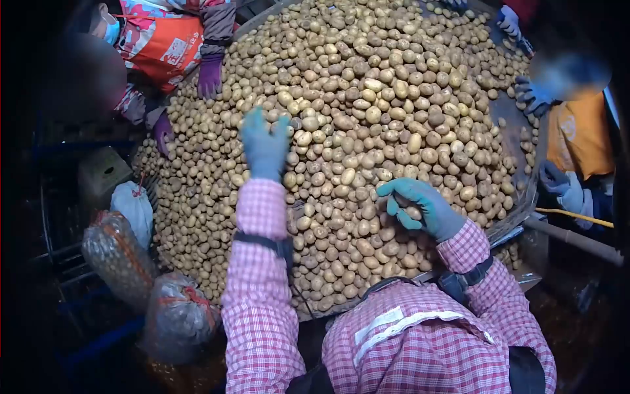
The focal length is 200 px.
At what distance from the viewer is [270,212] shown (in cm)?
33.2

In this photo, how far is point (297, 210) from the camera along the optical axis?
547 millimetres

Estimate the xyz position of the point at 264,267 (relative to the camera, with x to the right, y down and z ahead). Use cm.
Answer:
(-9.2, 10.1, 30.5)

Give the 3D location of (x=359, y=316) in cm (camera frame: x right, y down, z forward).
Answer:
(5.6, 16.4, 26.2)

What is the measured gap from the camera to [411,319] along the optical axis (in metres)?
0.170

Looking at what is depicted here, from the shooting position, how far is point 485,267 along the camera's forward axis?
26.3 cm

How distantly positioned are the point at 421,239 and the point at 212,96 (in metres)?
0.740

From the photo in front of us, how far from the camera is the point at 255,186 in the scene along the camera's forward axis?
0.330 metres

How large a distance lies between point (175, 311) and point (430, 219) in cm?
75.6

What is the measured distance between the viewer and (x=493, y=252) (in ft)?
1.638

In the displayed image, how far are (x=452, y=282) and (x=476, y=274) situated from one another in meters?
0.048

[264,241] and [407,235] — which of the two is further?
[407,235]

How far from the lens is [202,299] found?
557 mm

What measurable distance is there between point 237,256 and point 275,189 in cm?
13.3

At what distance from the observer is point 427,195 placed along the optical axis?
0.999 ft

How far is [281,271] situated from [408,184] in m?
0.262

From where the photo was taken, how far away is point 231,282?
11.16 inches

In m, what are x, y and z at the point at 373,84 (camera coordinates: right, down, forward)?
(0.115, -0.268, 0.384)

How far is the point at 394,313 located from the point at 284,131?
363 millimetres
